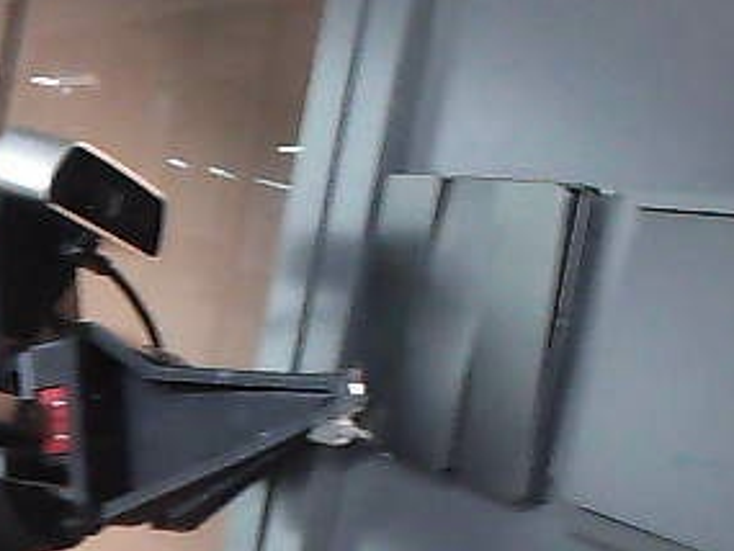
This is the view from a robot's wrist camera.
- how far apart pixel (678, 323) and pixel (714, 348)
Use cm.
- 1.3cm.
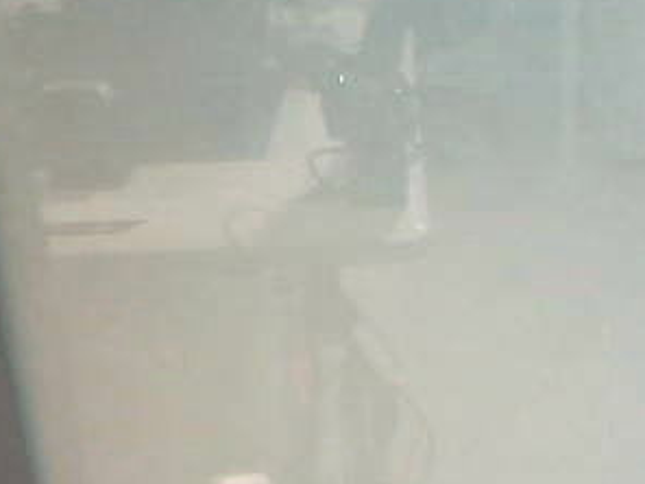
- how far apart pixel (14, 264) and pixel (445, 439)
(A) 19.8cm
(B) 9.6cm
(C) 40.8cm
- (A)
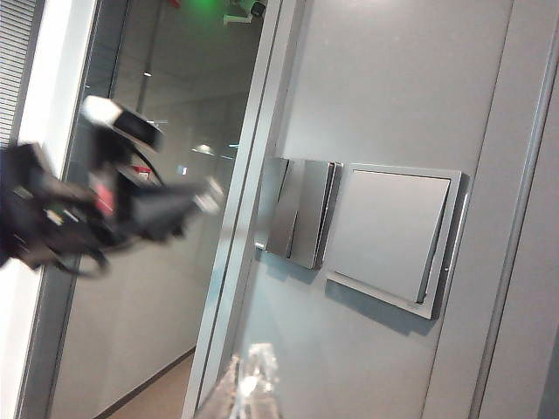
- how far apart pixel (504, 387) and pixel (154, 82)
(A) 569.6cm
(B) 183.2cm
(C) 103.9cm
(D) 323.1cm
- (B)
